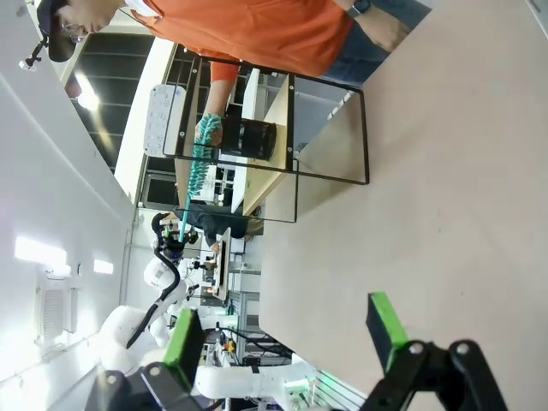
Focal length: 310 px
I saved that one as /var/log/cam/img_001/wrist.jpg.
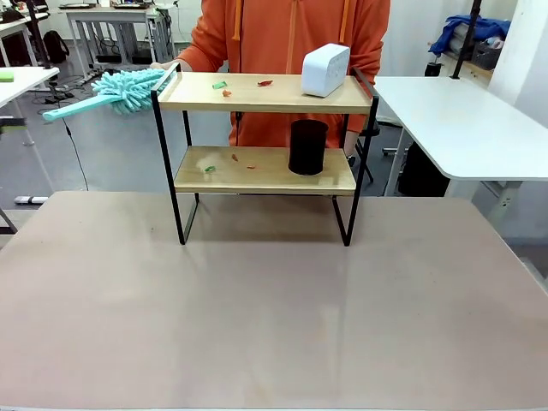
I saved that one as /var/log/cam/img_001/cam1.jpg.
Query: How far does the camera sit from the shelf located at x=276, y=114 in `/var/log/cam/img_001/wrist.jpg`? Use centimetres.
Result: ~59.4 cm.
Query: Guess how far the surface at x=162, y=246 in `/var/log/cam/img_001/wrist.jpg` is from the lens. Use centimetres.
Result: ~111.0 cm.
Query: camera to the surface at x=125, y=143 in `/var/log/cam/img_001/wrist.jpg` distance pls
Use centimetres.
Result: ~513.8 cm.
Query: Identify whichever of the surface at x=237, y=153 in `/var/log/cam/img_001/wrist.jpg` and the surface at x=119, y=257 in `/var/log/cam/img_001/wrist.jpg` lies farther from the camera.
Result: The surface at x=119, y=257 in `/var/log/cam/img_001/wrist.jpg`.
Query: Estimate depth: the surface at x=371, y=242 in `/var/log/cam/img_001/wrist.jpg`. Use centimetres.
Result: ~51.1 cm.
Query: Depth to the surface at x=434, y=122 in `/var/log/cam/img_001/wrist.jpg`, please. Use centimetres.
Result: ~37.9 cm.
